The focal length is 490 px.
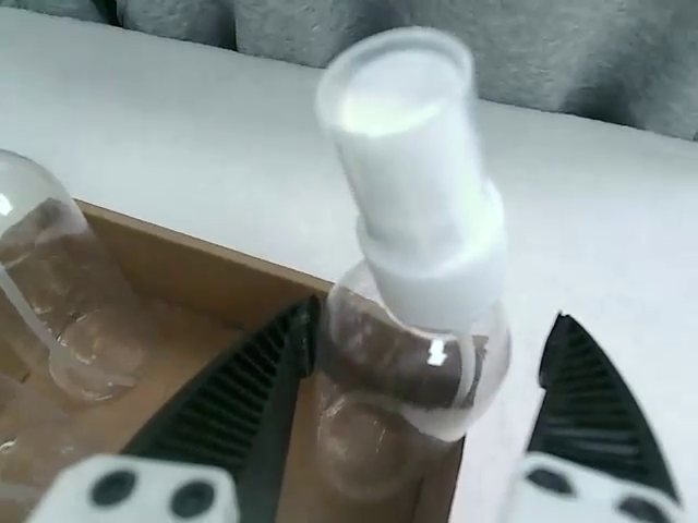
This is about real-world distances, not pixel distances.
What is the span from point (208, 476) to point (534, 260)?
22.6 cm

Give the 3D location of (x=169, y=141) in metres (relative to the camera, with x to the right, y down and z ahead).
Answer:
(-0.122, -0.078, 0.318)

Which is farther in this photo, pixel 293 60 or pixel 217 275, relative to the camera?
pixel 293 60

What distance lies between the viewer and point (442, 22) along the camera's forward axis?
0.301 metres

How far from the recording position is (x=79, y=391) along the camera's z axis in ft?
0.684

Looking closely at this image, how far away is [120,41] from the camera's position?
37.7 cm

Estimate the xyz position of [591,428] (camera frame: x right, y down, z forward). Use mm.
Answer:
(40, 29, 84)

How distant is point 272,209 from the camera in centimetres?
28.7

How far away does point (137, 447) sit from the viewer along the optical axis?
0.082 meters

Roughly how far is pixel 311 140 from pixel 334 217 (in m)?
0.066

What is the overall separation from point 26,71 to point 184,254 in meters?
0.269

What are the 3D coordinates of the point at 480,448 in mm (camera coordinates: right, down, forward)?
(50, 77, 203)

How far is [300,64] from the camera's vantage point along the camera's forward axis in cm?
36.1

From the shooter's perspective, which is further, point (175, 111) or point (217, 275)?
point (175, 111)

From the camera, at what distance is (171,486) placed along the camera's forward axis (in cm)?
7.1

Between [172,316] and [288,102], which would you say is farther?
[288,102]

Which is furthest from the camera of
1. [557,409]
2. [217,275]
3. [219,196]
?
[219,196]

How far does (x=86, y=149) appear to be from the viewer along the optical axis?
1.014ft

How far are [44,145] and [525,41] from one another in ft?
0.994

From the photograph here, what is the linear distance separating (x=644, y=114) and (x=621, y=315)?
6.06 inches

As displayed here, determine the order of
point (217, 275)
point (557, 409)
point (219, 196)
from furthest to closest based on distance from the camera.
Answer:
1. point (219, 196)
2. point (217, 275)
3. point (557, 409)

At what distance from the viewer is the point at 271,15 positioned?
0.332 meters

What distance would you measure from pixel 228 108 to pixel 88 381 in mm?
203
